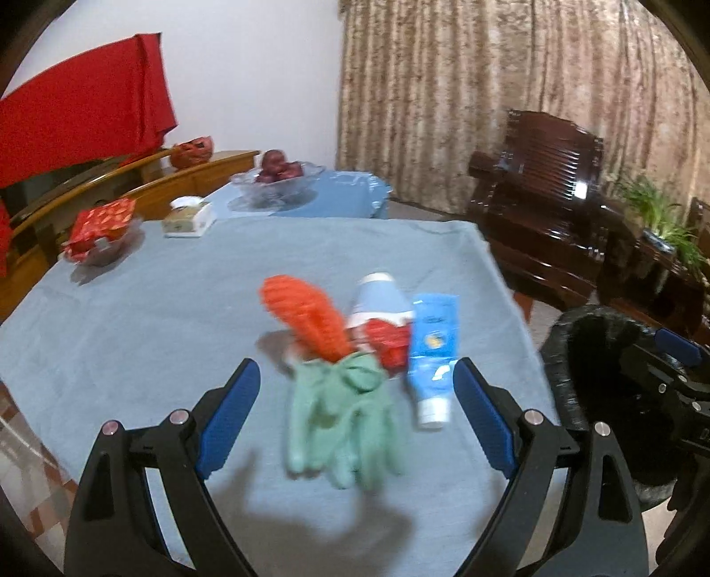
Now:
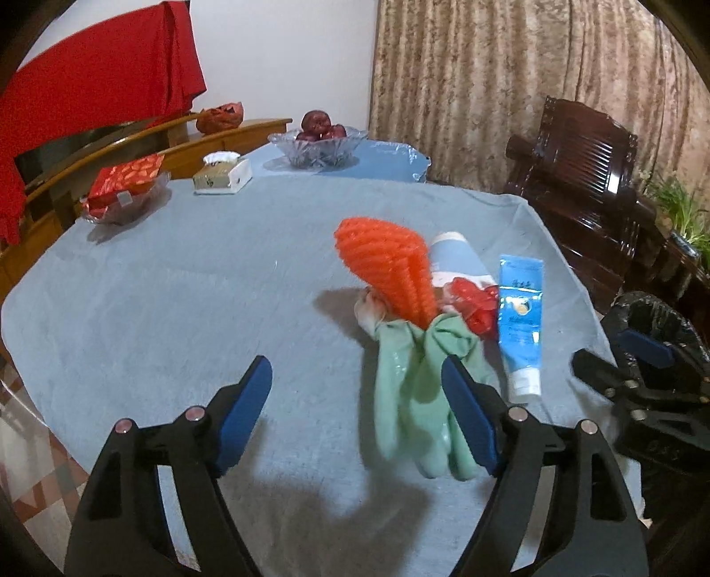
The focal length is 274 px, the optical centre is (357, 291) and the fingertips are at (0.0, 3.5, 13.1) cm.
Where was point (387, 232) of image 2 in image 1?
[294, 291]
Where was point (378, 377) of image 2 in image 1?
[291, 408]
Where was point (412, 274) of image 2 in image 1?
[317, 324]
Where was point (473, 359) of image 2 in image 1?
[378, 391]
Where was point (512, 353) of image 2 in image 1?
[419, 384]
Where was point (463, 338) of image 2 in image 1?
[371, 373]
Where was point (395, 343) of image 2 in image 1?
[307, 380]
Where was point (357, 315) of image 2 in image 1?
[285, 356]
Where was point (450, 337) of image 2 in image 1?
[359, 373]
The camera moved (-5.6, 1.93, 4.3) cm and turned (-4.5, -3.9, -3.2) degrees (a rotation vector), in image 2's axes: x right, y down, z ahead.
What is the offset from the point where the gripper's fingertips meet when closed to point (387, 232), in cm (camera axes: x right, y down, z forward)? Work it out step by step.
Match in image 1: (294, 291)
Lens distortion: small
Corrected for the turn = (294, 291) rotated by (4.5, 3.9, 3.2) degrees = (314, 267)
Parallax in x = 314 − 387 = -73 px
Pixels from centre = 314 − 357 = -43 px
Depth = (focal length × move right − pixels from centre × move ahead) ÷ parallax = (274 × (-5.6) − (-43) × 4.3) ÷ (-73) = (-1534.4 − (-184.9)) ÷ (-73) = -1349.5 ÷ (-73) = 18.5 cm
Right of the camera = (x − centre x) × depth ÷ focal length = (387 − 357) × 18.5 ÷ 274 = 2.0 cm
Down from the camera = (y − centre y) × depth ÷ focal length = (232 − 291) × 18.5 ÷ 274 = -4.0 cm
Offset = (right, down, depth) − fingertips = (2.0, -4.0, 18.5) − (0.0, 3.5, 13.1) = (2.0, -7.5, 5.4) cm
Between the fingers? no
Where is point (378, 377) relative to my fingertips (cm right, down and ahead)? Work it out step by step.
Match in image 1: (291, 408)
Lens distortion: too large to triangulate
Depth by eye ≈ 16.4 cm
Right of the camera ≈ 1.3 cm
Down from the camera ≈ 5.3 cm
Offset = (right, down, depth) − fingertips = (1.3, 5.3, 16.4) − (0.0, 3.5, 13.1) = (1.3, 1.8, 3.3) cm
Between the fingers? no
